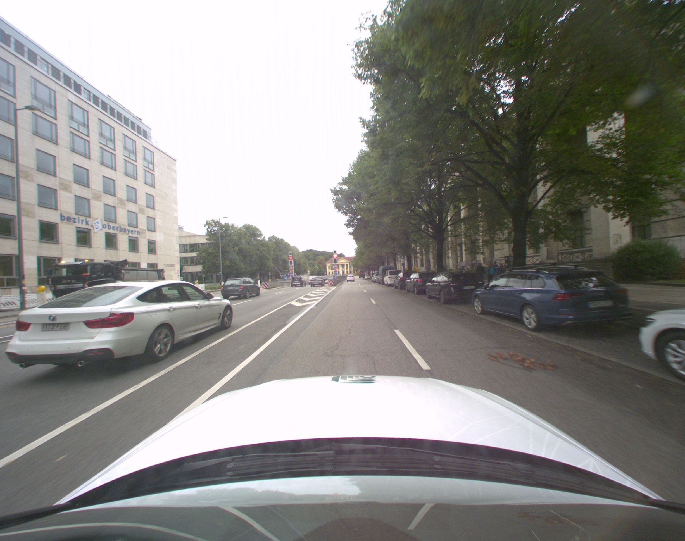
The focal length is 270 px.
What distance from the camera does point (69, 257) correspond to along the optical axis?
2606 centimetres

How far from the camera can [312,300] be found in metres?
16.8

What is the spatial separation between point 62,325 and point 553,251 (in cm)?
2596

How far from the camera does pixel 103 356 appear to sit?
3.97 metres

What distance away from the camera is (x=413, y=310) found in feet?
35.2

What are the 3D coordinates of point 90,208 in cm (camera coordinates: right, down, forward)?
(-2555, -622, 2838)

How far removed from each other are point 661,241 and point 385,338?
73.0 feet

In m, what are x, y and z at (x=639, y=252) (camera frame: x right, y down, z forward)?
(15.64, -0.96, 13.82)

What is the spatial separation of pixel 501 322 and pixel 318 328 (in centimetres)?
528

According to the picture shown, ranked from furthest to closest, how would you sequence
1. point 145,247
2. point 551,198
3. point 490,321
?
1. point 145,247
2. point 551,198
3. point 490,321

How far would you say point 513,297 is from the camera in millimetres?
6983

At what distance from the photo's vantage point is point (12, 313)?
353cm

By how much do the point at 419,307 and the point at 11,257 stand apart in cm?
3081

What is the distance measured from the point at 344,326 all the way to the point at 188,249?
82.3 meters

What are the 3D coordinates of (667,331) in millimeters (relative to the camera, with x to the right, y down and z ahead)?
(4507, 838, 3612)

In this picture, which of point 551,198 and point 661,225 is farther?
point 661,225

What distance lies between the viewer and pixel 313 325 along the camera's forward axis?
820 cm

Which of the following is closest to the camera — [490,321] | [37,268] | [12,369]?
[12,369]

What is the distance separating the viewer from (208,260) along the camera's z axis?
204ft

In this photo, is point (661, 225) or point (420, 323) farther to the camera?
point (661, 225)

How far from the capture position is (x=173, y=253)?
1620 inches

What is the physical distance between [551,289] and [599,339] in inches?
49.3

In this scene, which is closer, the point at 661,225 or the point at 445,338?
the point at 445,338
